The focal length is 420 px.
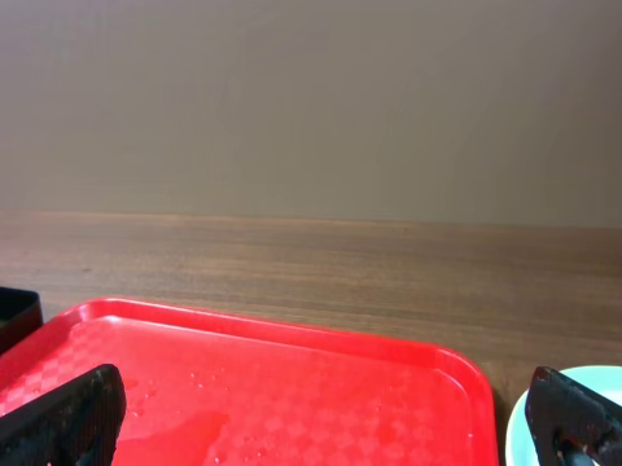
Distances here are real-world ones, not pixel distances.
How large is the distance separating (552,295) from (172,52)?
1.850ft

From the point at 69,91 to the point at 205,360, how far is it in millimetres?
498

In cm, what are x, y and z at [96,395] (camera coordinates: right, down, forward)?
(-4.3, 3.3, 8.5)

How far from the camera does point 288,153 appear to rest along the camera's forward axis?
0.612 meters

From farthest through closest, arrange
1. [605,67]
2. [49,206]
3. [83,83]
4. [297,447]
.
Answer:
[49,206]
[83,83]
[605,67]
[297,447]

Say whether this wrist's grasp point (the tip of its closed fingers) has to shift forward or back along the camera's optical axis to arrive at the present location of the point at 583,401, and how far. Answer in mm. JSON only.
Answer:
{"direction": "back", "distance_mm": 21}

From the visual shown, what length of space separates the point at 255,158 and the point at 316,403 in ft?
1.298

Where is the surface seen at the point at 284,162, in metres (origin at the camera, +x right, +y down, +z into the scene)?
(-0.038, -0.104, 0.619)

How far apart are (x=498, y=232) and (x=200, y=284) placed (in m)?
0.398

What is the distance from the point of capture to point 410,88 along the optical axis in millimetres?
539

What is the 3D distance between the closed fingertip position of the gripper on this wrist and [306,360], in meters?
0.283

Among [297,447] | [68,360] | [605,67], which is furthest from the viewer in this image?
[605,67]

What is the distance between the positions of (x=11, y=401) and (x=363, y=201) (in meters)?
0.460

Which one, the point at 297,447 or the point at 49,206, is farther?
the point at 49,206

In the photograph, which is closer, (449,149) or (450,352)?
(450,352)

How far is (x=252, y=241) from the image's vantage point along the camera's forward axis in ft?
1.933

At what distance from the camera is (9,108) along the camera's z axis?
0.671m

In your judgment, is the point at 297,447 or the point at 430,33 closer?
the point at 297,447

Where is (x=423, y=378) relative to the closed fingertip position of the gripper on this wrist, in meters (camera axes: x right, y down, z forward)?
(0.088, 0.084, 0.242)

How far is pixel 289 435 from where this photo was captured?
298 mm

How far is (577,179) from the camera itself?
54.5 centimetres

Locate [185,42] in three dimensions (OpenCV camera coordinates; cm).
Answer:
(-16.9, -25.9, 57.3)

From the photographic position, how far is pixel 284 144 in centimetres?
60.7

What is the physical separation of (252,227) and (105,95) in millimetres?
292

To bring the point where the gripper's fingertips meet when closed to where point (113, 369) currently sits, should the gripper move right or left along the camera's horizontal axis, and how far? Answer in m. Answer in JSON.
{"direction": "left", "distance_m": 0.047}

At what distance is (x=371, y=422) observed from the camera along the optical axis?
30.4 cm

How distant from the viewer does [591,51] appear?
48.0cm
